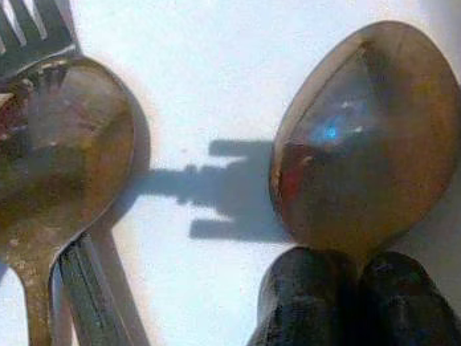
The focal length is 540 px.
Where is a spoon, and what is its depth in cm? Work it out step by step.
Position in the image: (363, 162)
Endpoints: (285, 225), (447, 62)
Size in pixels = sqrt((447 - 285)^2 + (225 - 62)^2) = 230 px
Actual size: about 4.6 cm
Distance from the camera = focal length * actual size / size in pixels = 540 * 4.6 / 230 = 10.8 cm
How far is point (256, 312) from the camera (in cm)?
10.3
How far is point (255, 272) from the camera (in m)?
0.11
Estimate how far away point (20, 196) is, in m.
0.11
